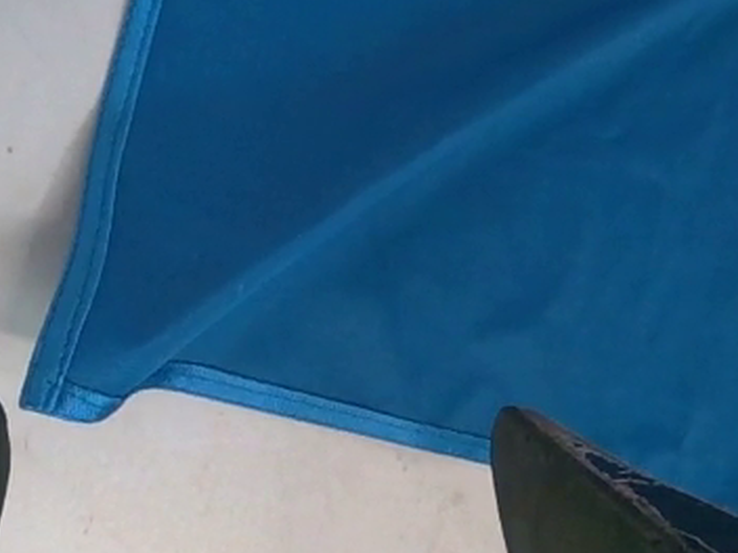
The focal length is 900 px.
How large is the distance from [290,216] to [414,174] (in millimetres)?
47

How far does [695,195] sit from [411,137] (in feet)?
0.440

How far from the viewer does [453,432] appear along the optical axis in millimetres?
315

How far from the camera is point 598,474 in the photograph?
0.112 m

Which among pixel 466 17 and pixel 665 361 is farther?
pixel 665 361

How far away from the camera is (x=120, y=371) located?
0.823ft

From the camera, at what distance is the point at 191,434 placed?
26.4 centimetres

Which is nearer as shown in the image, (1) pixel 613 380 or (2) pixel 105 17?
(2) pixel 105 17

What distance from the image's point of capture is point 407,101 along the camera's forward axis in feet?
0.989

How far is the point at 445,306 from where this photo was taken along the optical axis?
12.28 inches

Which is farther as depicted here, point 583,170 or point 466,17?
point 583,170

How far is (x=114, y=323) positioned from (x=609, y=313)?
0.191 metres

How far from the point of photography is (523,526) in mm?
134

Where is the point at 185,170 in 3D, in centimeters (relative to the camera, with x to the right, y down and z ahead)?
(-5.4, -3.1, 26.1)

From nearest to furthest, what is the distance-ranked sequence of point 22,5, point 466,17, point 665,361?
point 22,5 → point 466,17 → point 665,361

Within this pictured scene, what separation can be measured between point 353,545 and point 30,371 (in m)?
0.122

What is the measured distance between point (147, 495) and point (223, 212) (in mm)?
87

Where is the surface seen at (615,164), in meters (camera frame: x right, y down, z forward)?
(0.090, -0.041, 0.351)

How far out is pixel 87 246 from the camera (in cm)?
24.5

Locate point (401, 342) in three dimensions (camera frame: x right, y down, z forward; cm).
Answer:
(1.0, 2.2, 30.3)

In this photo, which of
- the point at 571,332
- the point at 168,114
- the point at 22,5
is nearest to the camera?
the point at 22,5

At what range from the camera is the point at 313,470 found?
0.287 meters

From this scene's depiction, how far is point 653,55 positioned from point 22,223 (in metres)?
0.244
